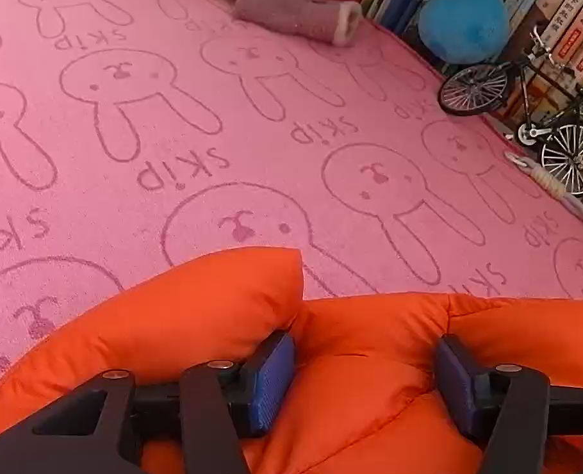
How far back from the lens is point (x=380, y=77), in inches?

14.6 inches.

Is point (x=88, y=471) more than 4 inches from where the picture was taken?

No.

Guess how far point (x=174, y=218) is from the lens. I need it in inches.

8.5 inches.

